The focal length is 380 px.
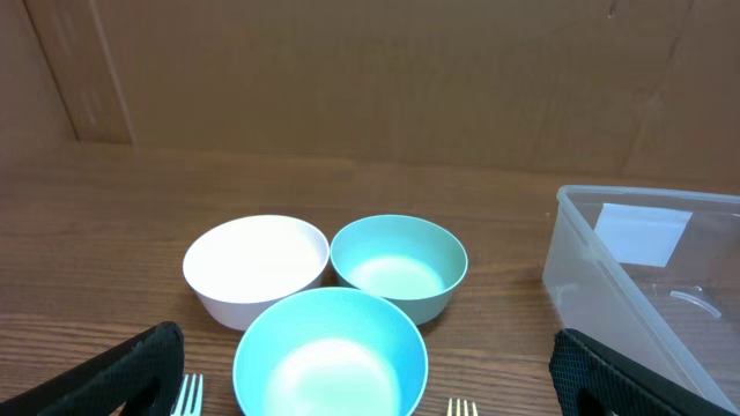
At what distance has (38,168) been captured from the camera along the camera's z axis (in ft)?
1.800

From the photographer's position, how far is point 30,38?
554 mm

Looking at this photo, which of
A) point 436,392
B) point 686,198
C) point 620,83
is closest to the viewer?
point 436,392

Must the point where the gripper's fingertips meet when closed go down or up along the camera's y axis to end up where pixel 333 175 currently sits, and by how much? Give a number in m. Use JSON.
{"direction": "up", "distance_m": 0.086}

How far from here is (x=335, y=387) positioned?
0.261 meters

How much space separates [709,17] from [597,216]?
381 mm

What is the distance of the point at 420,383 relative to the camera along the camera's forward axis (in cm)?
22.4

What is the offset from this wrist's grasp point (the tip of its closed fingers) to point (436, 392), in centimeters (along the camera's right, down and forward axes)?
(4.7, 9.7, 17.2)

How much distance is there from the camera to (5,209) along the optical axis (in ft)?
1.465

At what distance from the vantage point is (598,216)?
1.116 ft

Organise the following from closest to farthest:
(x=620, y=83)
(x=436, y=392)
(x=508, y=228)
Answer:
(x=436, y=392) < (x=508, y=228) < (x=620, y=83)

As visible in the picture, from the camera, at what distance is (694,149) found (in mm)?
577

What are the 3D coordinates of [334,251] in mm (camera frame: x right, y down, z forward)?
(-33, 38, 342)

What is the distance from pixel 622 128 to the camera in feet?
1.867

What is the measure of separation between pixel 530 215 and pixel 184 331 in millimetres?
415

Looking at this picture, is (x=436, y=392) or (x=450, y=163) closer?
(x=436, y=392)

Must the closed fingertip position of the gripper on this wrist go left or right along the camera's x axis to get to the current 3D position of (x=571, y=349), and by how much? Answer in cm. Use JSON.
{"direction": "right", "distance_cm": 4.8}

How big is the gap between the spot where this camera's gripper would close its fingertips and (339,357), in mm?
202

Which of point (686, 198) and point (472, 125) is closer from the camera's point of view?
point (686, 198)

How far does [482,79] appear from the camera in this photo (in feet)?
1.791

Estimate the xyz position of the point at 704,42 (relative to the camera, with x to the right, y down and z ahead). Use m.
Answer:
(0.451, -0.227, 0.503)

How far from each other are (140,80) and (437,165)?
0.488 m

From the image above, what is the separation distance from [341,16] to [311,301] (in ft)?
1.345

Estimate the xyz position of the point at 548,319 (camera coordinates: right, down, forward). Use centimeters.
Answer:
(15.8, 9.8, 33.3)

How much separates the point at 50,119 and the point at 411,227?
0.625m

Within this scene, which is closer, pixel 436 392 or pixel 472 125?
pixel 436 392
